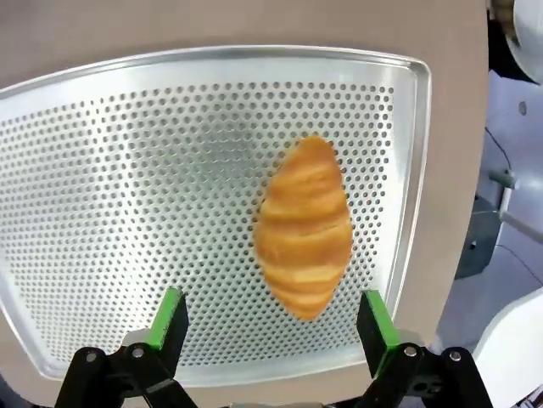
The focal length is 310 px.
**Find the distance between point (14, 169) and the croissant at (306, 224). In mm, please.**
234

**So how far away from us is the croissant at (306, 224) in this picture? In mm, please.**
195

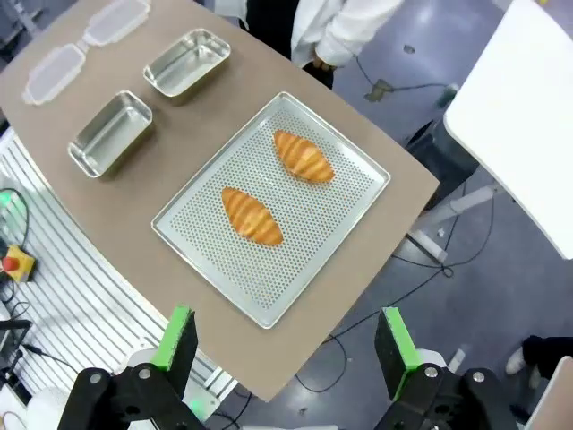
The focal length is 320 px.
**Find the distance between the tray at (341, 207) and the containers at (110, 133). In mm, please.**
535

**So how far away from us is the bread at (252, 215) in this picture? In mm, please.**
584

